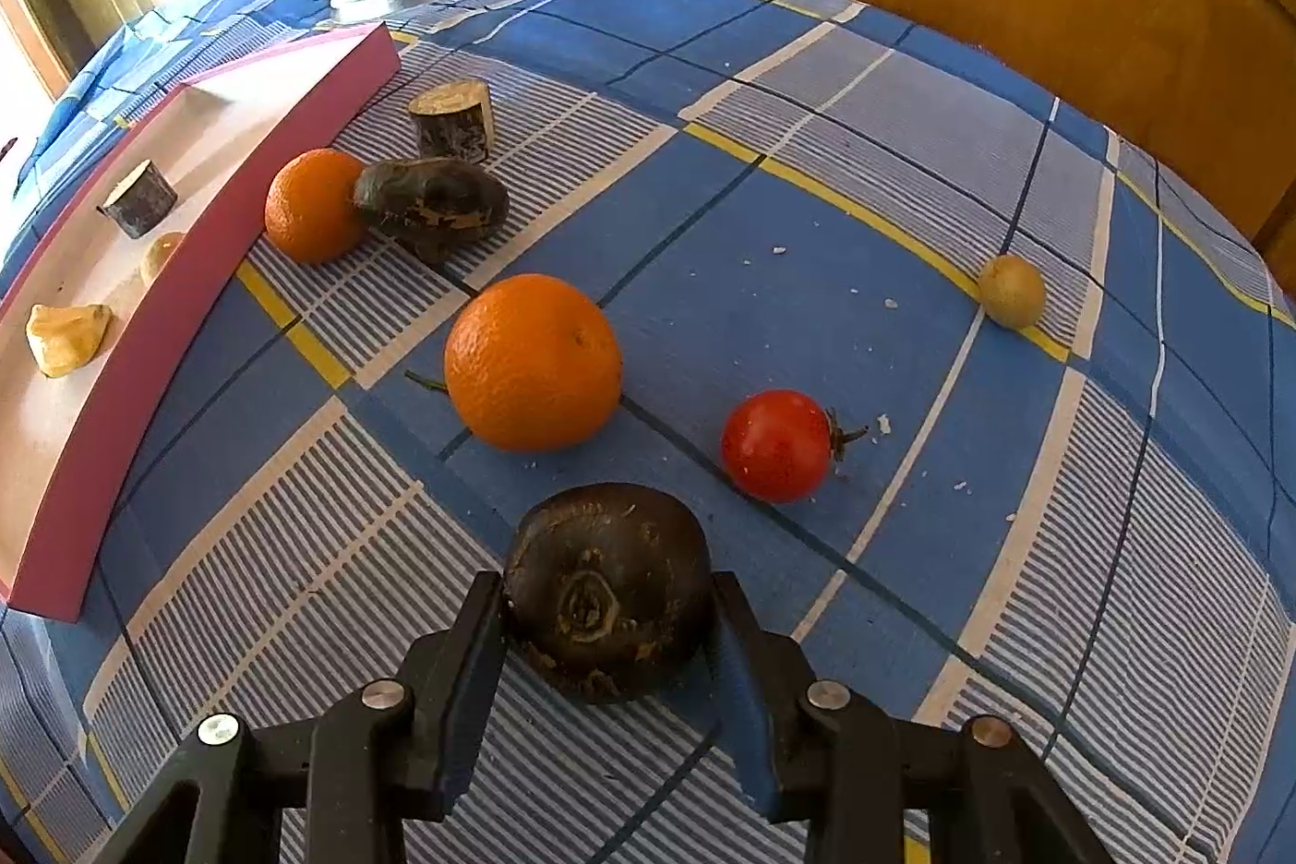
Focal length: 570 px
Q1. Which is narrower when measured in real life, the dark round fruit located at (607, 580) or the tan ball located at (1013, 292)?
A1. tan ball

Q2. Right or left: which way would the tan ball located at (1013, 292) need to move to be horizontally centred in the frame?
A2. left

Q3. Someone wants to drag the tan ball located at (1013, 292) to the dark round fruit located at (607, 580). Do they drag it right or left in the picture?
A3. left

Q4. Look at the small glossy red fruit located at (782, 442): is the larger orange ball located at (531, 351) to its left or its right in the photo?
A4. left

